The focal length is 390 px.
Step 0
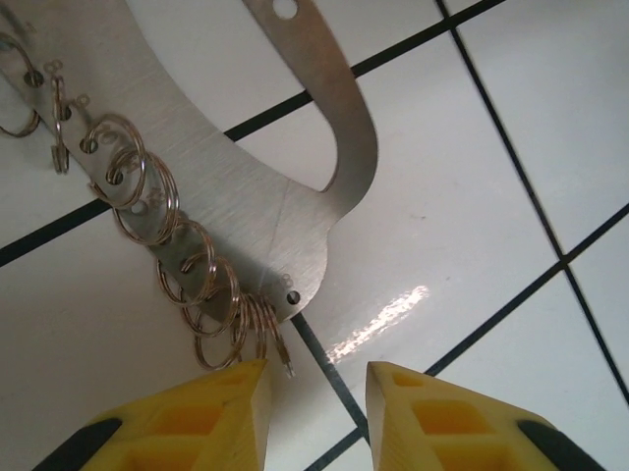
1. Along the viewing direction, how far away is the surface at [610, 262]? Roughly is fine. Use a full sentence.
From the lens, the surface at [610, 262] is about 16 centimeters away.
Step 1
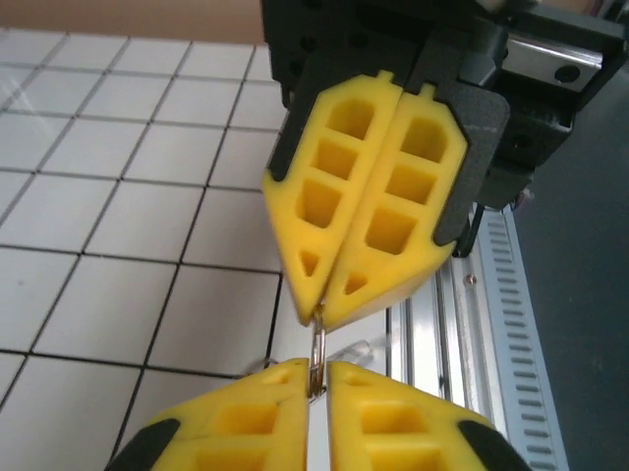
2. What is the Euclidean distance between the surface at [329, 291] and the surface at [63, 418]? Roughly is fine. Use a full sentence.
The actual distance between the surface at [329, 291] and the surface at [63, 418] is close to 31 centimeters.
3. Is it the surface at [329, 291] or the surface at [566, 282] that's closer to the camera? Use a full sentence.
Measured from the camera, the closer of the surface at [329, 291] and the surface at [566, 282] is the surface at [329, 291].
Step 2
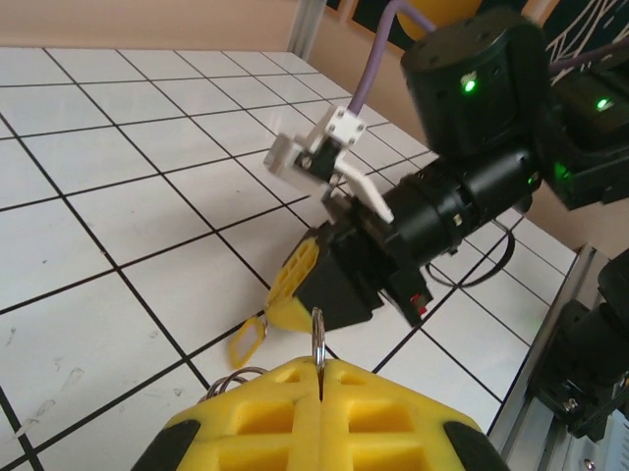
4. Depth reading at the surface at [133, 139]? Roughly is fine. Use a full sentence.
The surface at [133, 139] lies at roughly 45 centimeters from the camera.
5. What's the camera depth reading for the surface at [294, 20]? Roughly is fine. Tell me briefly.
The surface at [294, 20] is at a depth of 87 centimeters.
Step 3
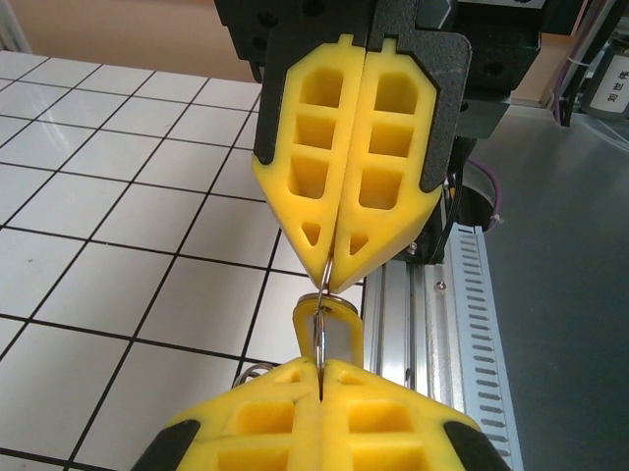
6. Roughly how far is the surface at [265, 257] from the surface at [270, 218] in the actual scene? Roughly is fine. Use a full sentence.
The 3D distance between the surface at [265, 257] and the surface at [270, 218] comes to 6 centimeters.
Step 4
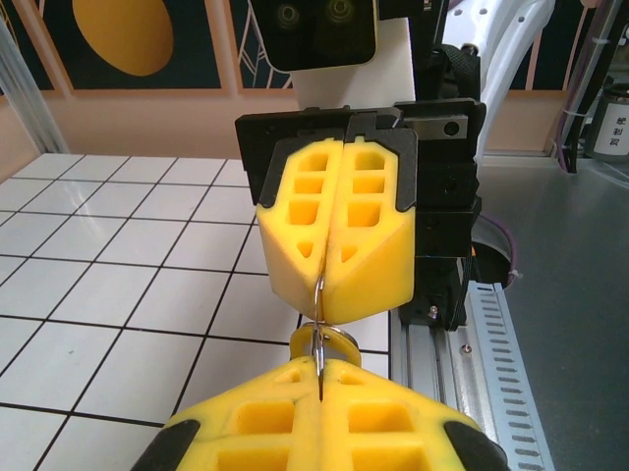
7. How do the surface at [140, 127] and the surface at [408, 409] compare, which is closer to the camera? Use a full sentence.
Between the surface at [408, 409] and the surface at [140, 127], the nearer to the camera turns out to be the surface at [408, 409].
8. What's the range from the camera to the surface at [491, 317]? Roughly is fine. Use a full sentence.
From the lens, the surface at [491, 317] is about 43 centimeters away.
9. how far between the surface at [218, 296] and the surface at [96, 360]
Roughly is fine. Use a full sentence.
The actual distance between the surface at [218, 296] and the surface at [96, 360] is close to 14 centimeters.
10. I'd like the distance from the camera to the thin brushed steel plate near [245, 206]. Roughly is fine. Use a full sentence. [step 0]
The thin brushed steel plate near [245, 206] lies at roughly 11 centimeters from the camera.
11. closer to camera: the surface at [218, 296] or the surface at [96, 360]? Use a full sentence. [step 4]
Of the surface at [218, 296] and the surface at [96, 360], the camera is closer to the surface at [96, 360].
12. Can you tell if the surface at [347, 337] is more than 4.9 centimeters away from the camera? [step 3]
Yes.
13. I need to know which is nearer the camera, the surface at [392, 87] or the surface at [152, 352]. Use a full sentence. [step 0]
Between the surface at [392, 87] and the surface at [152, 352], the lens is nearest to the surface at [152, 352].
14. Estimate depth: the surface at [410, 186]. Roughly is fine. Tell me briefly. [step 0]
The scene depth at the surface at [410, 186] is 13 centimeters.
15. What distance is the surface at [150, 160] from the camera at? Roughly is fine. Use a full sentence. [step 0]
In camera coordinates, the surface at [150, 160] has a depth of 11 centimeters.
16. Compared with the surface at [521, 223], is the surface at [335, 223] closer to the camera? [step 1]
Yes.
